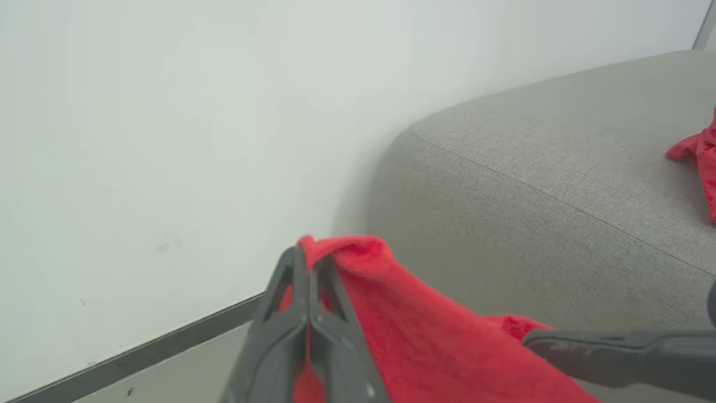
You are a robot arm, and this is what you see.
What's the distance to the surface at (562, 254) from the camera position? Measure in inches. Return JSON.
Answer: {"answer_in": 18.3}
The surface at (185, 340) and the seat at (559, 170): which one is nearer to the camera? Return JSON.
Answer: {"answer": "seat at (559, 170)"}
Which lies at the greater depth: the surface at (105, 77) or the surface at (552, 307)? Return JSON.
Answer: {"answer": "surface at (552, 307)"}
